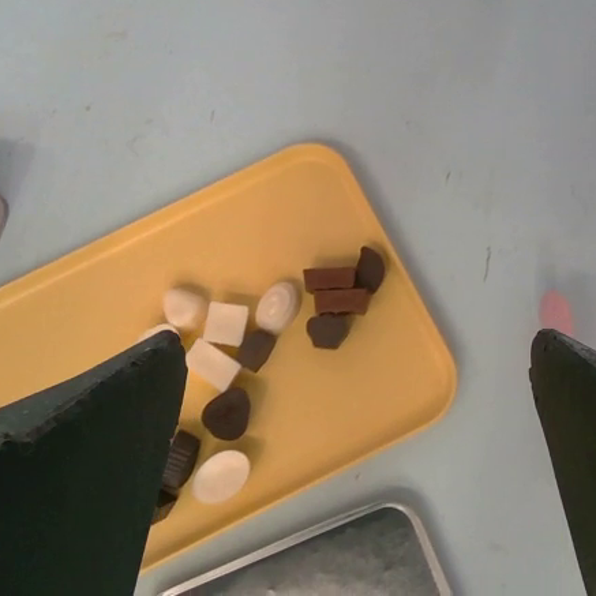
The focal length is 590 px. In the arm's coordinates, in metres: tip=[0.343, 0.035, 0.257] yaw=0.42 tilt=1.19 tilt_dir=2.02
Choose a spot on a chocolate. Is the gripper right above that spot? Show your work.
Chocolate: at (227, 411)
Going straight down, the gripper lands at: (392, 408)
Gap right in the picture ≈ -0.105 m
Gap up in the picture ≈ -0.001 m
Picture right, in the arm's axes = (cos(yaw), sin(yaw)) = (cos(0.42), sin(0.42)) = (0.913, 0.408)
Picture up, in the arm's axes = (-sin(yaw), cos(yaw)) = (-0.408, 0.913)
Move = gap right × picture right + gap up × picture up = -0.105 × (0.913, 0.408) + (-0.001) × (-0.408, 0.913) = (-0.095, -0.044) m
Goal = tip + move = (0.343, 0.035) + (-0.095, -0.044) = (0.248, -0.009) m
Length of the move = √((-0.095)² + (-0.044)²) = 0.105 m
Lined up (within 0.02 m)? 0.105 ≥ 0.02, so no
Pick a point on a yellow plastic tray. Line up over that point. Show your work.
Yellow plastic tray: at (282, 220)
Going straight down, the gripper lands at: (392, 408)
Gap right in the picture ≈ -0.077 m
Gap up in the picture ≈ 0.135 m
Picture right, in the arm's axes = (cos(yaw), sin(yaw)) = (cos(0.42), sin(0.42)) = (0.913, 0.408)
Picture up, in the arm's axes = (-sin(yaw), cos(yaw)) = (-0.408, 0.913)
Move = gap right × picture right + gap up × picture up = -0.077 × (0.913, 0.408) + 0.135 × (-0.408, 0.913) = (-0.125, 0.092) m
Goal = tip + move = (0.343, 0.035) + (-0.125, 0.092) = (0.218, 0.127) m
Length of the move = √((-0.125)² + 0.092²) = 0.155 m
Lined up to begin with (within 0.02 m)? 0.155 ≥ 0.02, so no
